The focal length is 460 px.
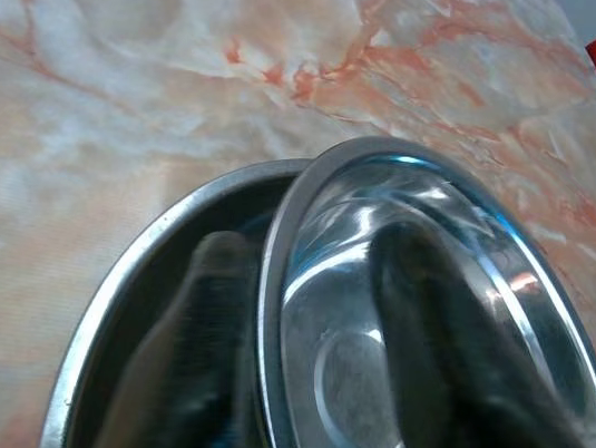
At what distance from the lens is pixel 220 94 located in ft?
0.674

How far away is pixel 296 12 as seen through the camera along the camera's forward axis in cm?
27.0

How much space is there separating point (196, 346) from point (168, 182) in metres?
0.115

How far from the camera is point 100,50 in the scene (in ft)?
0.605

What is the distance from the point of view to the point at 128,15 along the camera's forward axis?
0.203m

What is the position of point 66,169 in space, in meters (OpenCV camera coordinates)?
(-0.080, -0.019, 0.151)

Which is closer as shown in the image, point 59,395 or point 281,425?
point 281,425

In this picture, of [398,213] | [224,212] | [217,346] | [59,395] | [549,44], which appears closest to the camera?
[217,346]

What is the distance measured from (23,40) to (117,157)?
0.199ft

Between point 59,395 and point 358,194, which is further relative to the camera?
point 358,194

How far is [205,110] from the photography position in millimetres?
196

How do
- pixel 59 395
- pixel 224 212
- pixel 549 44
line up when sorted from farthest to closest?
1. pixel 549 44
2. pixel 224 212
3. pixel 59 395

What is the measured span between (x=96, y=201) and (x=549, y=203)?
0.285 meters

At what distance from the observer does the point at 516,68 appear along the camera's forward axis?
1.300ft

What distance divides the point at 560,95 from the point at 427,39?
0.166 metres

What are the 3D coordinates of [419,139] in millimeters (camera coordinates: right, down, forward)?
(71, -50, 266)

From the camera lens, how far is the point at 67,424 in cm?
10.8

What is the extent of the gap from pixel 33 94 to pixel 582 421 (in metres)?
0.233

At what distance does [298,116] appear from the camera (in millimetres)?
223

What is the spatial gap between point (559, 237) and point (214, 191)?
24.9 cm

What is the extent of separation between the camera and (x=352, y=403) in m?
0.140

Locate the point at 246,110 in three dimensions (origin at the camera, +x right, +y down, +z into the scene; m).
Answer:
(-0.024, -0.053, 0.208)

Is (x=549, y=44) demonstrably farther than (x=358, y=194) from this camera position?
Yes
